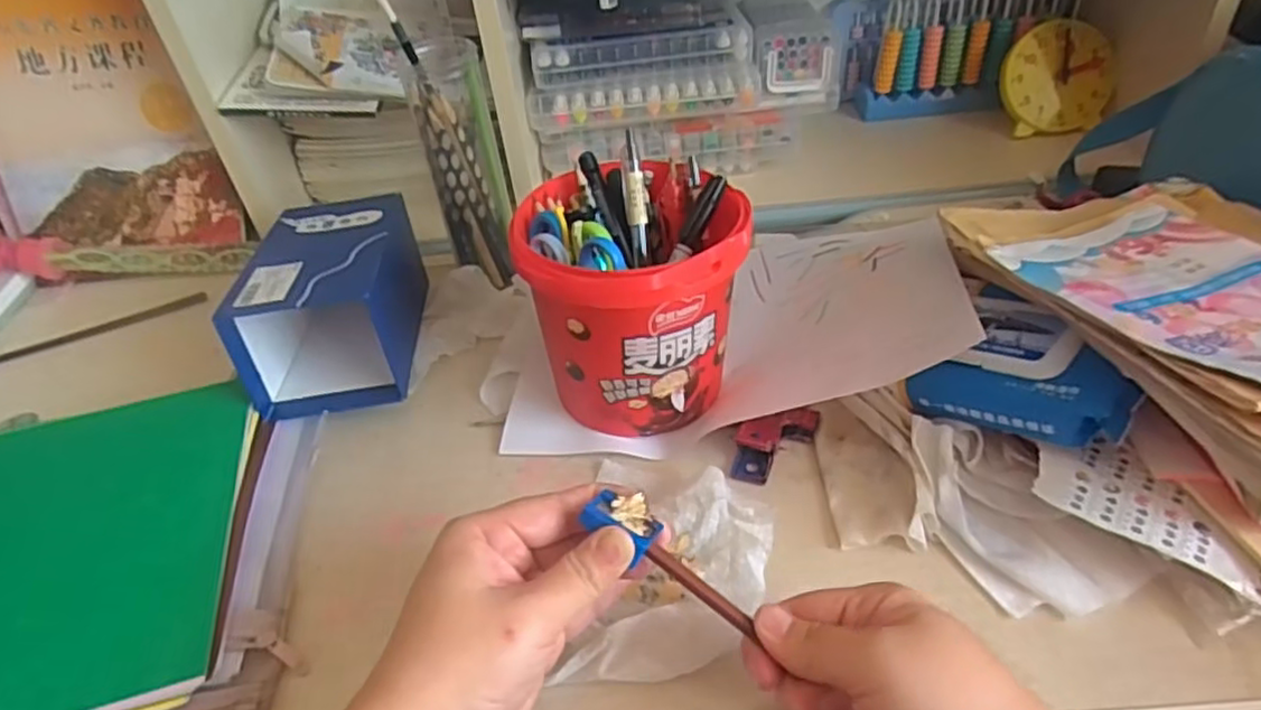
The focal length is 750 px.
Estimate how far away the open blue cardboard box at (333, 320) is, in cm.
51.3
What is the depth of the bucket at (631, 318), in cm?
44.8
